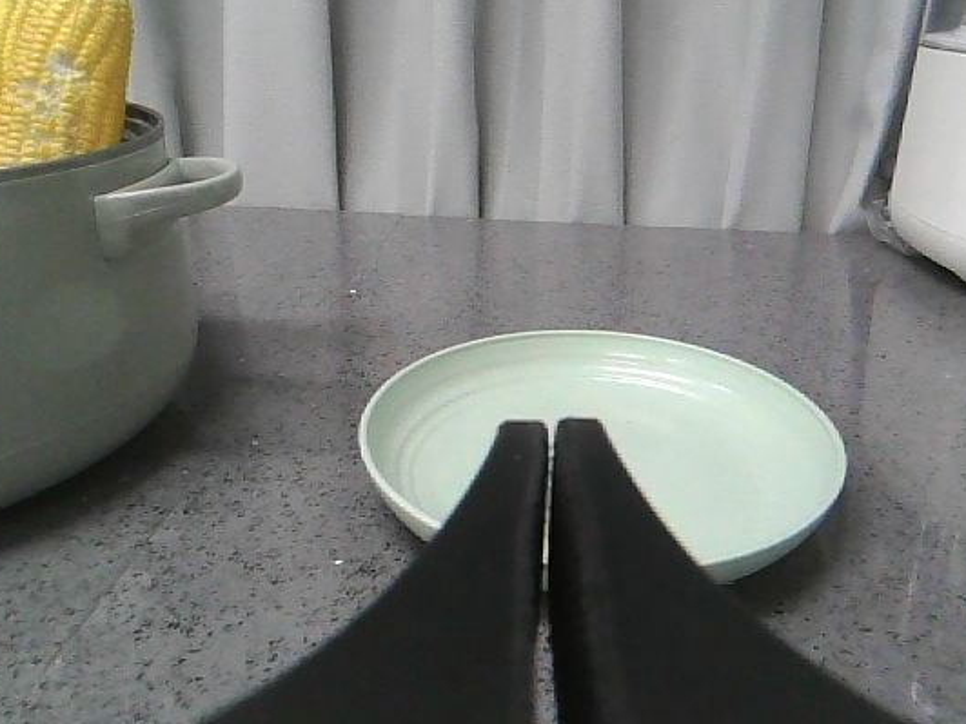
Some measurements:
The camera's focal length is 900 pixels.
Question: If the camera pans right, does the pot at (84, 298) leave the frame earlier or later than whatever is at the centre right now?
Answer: earlier

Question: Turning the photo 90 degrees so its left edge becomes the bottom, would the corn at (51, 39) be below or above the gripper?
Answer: below

